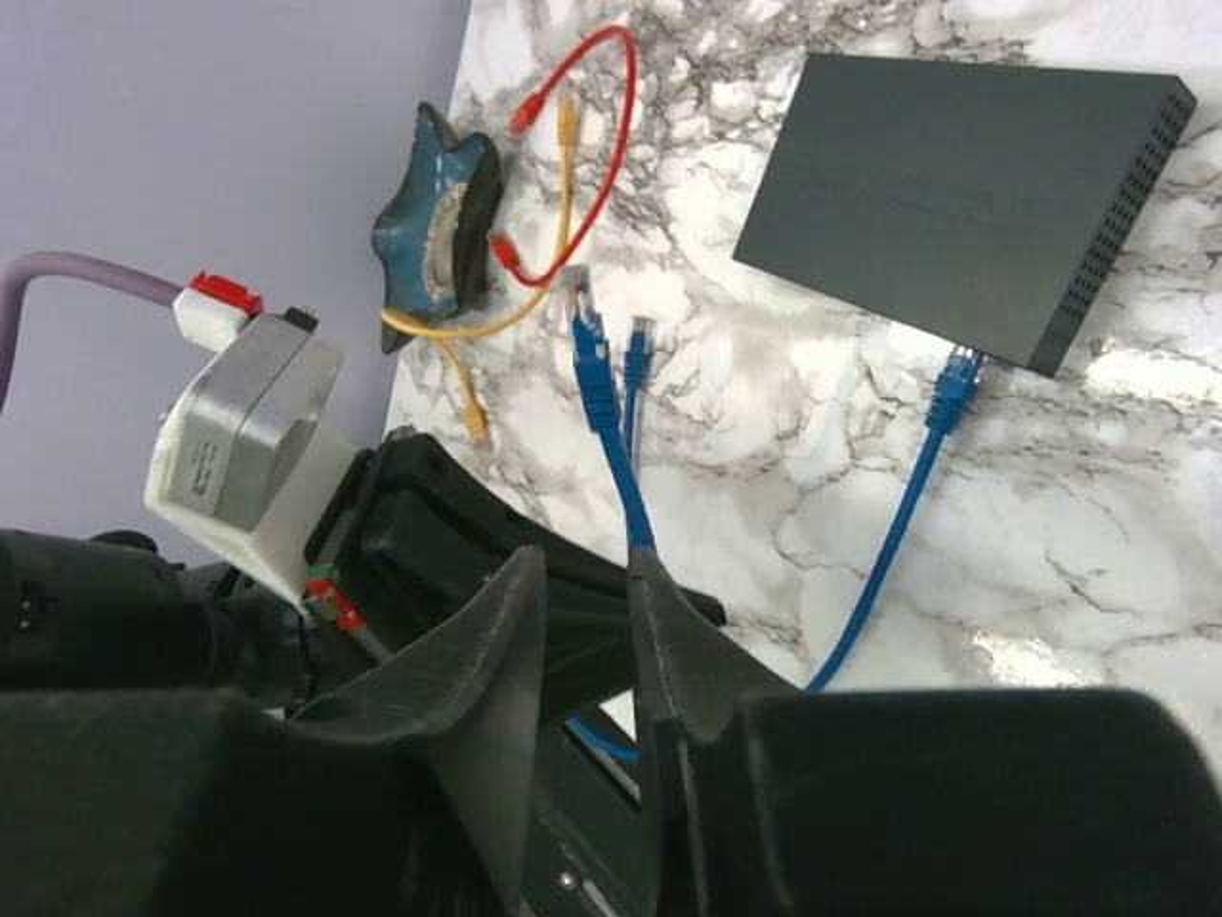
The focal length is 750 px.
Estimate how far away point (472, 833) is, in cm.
8.4
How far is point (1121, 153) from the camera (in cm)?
24.1
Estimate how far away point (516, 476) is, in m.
0.563
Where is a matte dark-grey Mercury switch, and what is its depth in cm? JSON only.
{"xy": [961, 201], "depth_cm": 28.2}
